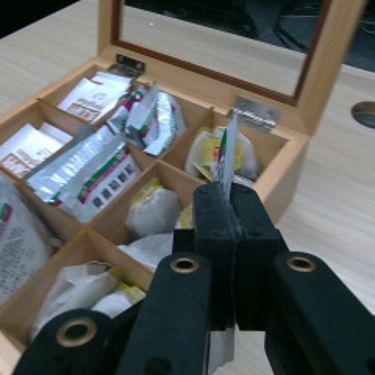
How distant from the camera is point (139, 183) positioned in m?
0.233

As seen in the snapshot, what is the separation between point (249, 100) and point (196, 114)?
0.046 m

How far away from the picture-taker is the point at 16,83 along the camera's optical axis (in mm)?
458

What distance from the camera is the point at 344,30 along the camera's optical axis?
214 mm

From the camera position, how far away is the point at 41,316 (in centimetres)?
19.9

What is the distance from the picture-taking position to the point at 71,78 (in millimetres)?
319

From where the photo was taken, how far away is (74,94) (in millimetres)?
321

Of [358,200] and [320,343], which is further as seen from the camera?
[358,200]

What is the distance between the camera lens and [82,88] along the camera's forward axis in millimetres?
324

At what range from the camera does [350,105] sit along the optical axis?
385 millimetres

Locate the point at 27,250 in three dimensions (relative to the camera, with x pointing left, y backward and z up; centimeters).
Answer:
(10.5, -22.3, -4.2)

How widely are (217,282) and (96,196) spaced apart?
166mm

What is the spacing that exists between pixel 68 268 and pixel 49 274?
0.035ft

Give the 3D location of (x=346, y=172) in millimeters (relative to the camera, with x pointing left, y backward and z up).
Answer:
(-151, -321, 14)

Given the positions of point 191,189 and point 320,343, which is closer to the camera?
point 320,343

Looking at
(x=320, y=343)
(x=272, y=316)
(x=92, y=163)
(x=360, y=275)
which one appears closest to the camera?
(x=320, y=343)

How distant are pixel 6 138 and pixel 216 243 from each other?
27.1 centimetres
